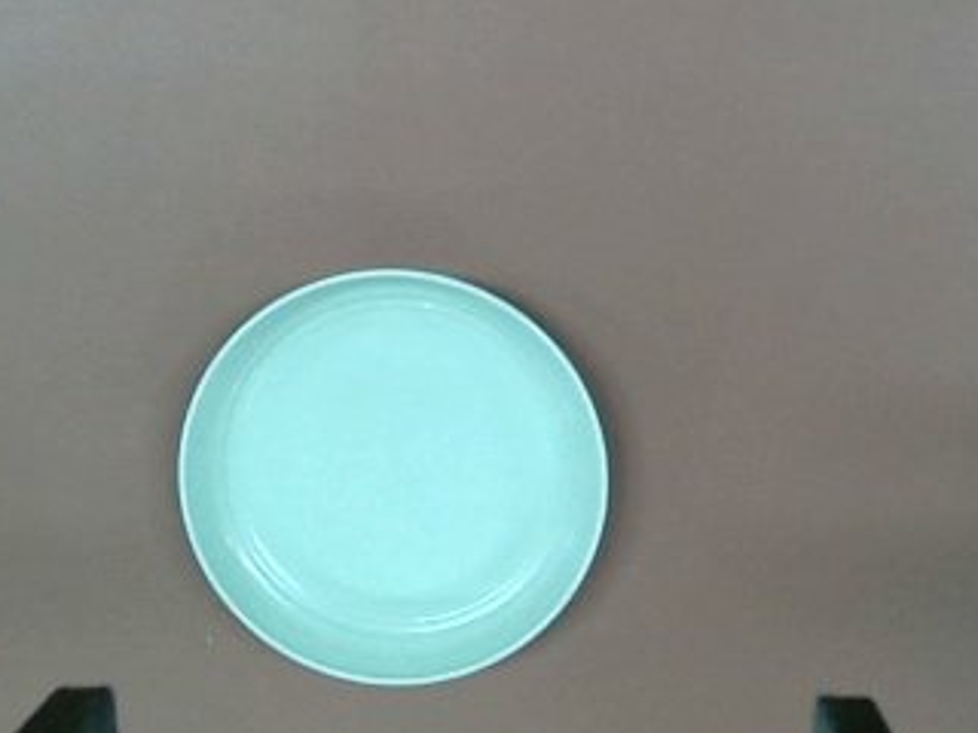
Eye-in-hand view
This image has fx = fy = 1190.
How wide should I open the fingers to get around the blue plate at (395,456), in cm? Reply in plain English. My estimate is 19.8 centimeters.
